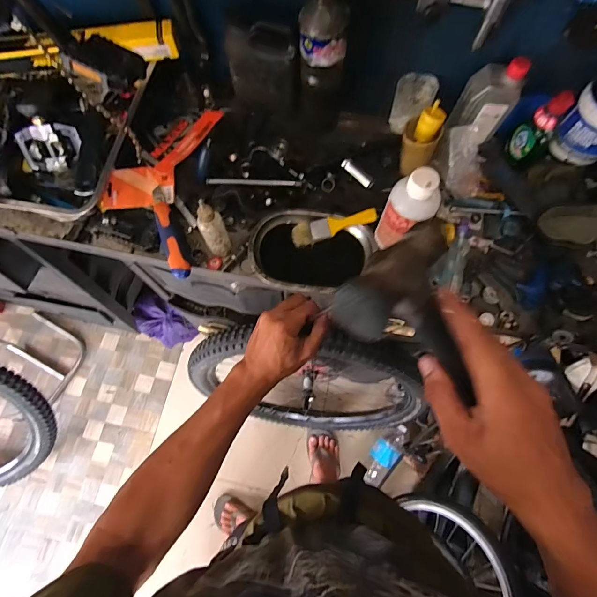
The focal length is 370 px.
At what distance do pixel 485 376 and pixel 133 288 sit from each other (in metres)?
1.388

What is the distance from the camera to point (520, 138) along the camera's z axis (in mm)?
680

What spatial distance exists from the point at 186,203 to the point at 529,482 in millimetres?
650

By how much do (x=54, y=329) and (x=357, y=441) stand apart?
1269 millimetres

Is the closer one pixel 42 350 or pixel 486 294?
pixel 486 294

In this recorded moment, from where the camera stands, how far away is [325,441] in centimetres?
134.5

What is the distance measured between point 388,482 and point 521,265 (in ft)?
3.232

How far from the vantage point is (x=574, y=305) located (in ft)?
2.025

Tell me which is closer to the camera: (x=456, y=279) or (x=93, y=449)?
(x=456, y=279)

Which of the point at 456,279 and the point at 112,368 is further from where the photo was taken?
the point at 112,368

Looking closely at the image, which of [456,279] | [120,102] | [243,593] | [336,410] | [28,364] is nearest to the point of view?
[243,593]

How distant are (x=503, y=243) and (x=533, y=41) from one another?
32.0cm

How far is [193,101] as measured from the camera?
2.568ft

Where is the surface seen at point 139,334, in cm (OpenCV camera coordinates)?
(-66.0, 15.1, 151.9)

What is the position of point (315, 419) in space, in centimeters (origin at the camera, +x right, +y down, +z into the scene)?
(6.0, 43.4, 131.3)

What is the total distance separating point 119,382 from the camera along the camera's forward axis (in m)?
1.462

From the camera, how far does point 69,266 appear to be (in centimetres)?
102.3

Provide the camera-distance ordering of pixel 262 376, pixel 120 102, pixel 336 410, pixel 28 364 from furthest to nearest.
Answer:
pixel 28 364
pixel 336 410
pixel 120 102
pixel 262 376

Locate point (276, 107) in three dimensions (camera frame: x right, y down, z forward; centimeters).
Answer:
(-4.4, -38.0, 72.6)

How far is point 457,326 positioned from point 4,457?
1.777 meters

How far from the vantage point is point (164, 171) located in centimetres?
65.7

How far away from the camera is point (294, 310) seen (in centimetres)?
43.6

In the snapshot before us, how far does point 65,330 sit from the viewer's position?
4.898 ft
